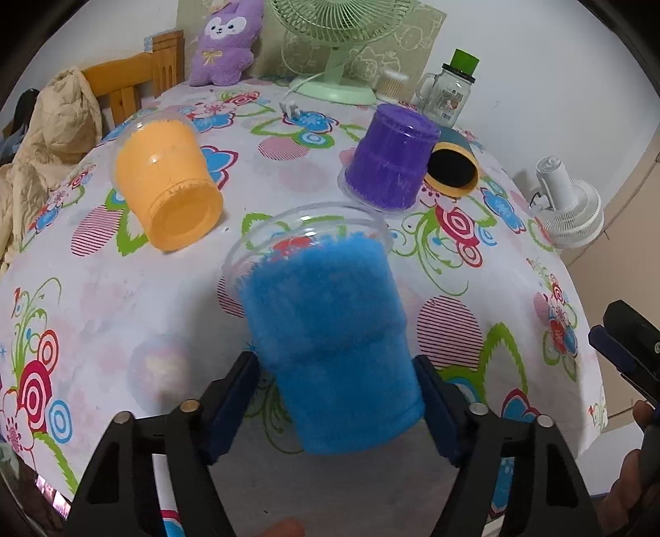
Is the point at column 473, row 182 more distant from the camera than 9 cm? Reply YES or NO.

YES

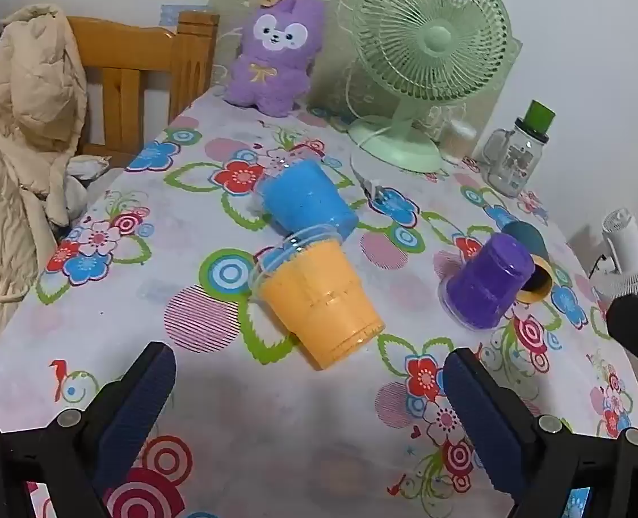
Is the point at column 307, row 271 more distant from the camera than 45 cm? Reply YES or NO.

NO

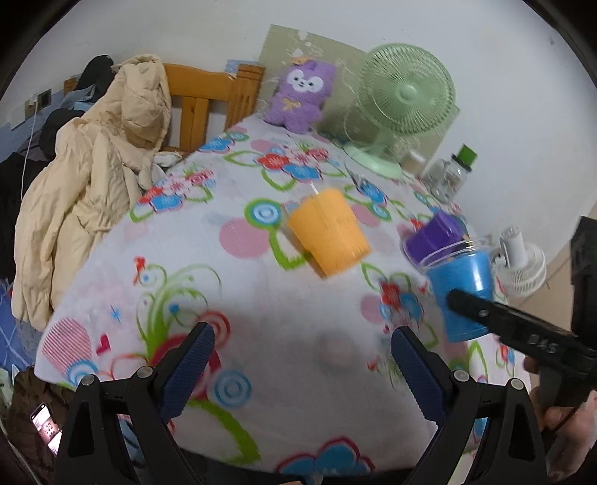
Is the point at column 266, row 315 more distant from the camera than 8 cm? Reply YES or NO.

YES

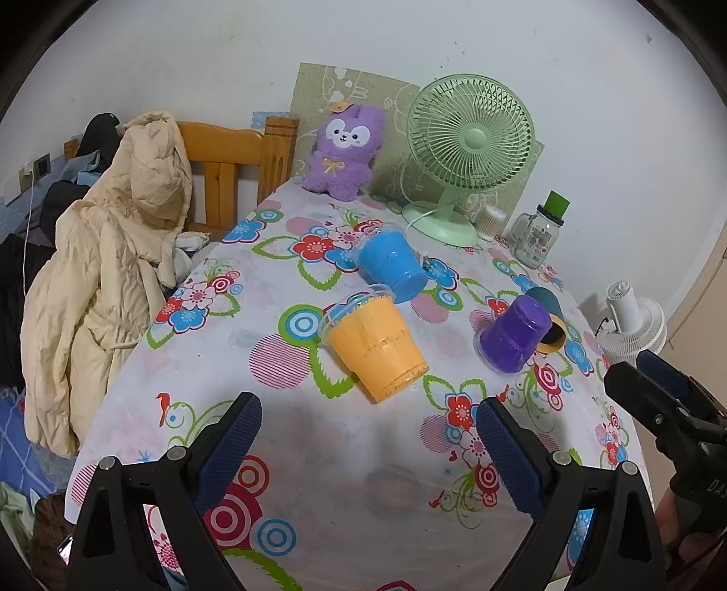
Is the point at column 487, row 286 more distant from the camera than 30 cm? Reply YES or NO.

YES

